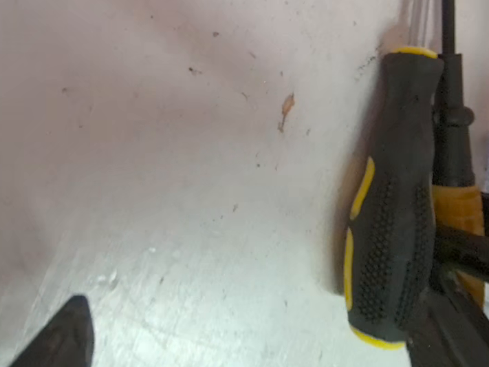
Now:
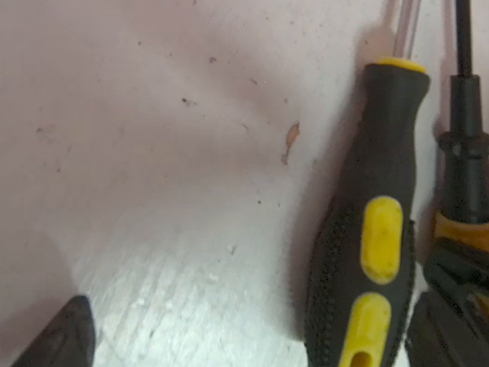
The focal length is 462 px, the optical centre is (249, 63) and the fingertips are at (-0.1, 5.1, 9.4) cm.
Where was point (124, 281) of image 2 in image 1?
[137, 230]
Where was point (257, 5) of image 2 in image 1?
out of view
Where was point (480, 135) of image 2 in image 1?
[460, 107]
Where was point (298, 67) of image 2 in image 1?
[292, 43]
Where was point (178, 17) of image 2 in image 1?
out of view
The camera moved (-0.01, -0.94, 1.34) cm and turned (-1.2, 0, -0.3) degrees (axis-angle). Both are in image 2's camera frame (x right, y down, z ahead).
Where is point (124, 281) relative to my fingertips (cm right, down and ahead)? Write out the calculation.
Same point in image 1: (137, 230)
Lens distortion: small
Corrected for the turn = (137, 230) rotated by (1.2, 0, 0.3) degrees = (137, 219)
Shift in y = 219 - 281 = -62 px
Pixels from centre = 219 - 63 = 156 px
Depth = (focal length * move down - pixels from centre * move ahead) / shift = (462 * (-0.94) - 156 * 1.34) / (-62) = (-434.28 - 209.04) / (-62) = -643.32 / (-62) = 10.4 cm
Right of the camera: about -2.8 cm
Down from the camera: about 4.6 cm
Offset = (right, down, depth) - fingertips = (-2.8, 4.6, 10.4) - (-0.1, 5.1, 9.4) = (-2.7, -0.5, 1.0) cm
Would the fingertips close on that exact spot? maybe
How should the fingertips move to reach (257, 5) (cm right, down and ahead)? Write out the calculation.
Same point in image 1: out of view, so can't triangulate
Depth by eye: about 11.7 cm
Right of the camera = (x - centre x) * depth / focal length = (257 - 249) * 11.7 / 462 = 0.2 cm
Down from the camera = (y - centre y) * depth / focal length = (5 - 63) * 11.7 / 462 = -1.5 cm
Offset = (right, down, depth) - fingertips = (0.2, -1.5, 11.7) - (-0.1, 5.1, 9.4) = (0.3, -6.6, 2.3) cm
Would the fingertips close on that exact spot? no
